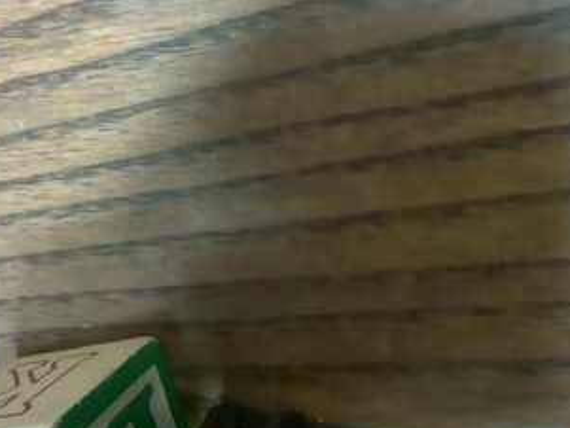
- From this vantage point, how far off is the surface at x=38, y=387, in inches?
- 3.5in
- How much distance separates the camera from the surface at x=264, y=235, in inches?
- 3.6in
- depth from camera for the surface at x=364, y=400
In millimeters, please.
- 92mm
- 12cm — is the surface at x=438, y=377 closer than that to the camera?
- yes
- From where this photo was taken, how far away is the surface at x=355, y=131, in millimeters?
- 83mm
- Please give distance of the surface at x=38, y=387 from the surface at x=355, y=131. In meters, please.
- 0.058m
